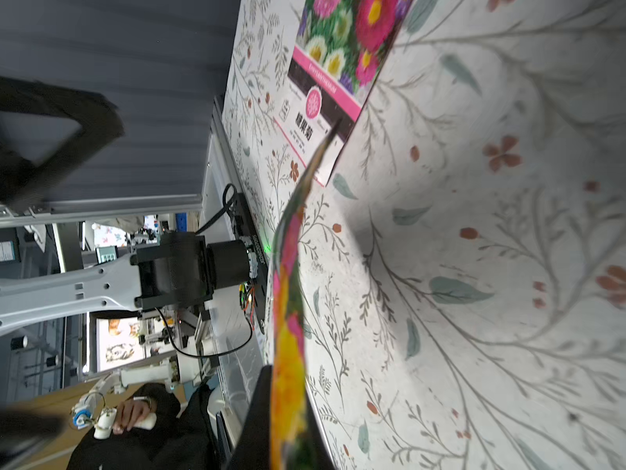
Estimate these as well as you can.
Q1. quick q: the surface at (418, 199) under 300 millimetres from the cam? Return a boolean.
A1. true

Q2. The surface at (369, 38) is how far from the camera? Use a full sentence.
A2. The surface at (369, 38) has a depth from the camera of 16.8 centimetres.

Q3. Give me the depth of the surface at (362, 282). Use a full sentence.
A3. Looking through the camera, the surface at (362, 282) is about 20.3 centimetres away.

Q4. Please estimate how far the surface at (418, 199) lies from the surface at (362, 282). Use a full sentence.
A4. The estimated distance from the surface at (362, 282) to the surface at (418, 199) is 7.4 centimetres.

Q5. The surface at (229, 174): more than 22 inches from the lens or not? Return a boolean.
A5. false

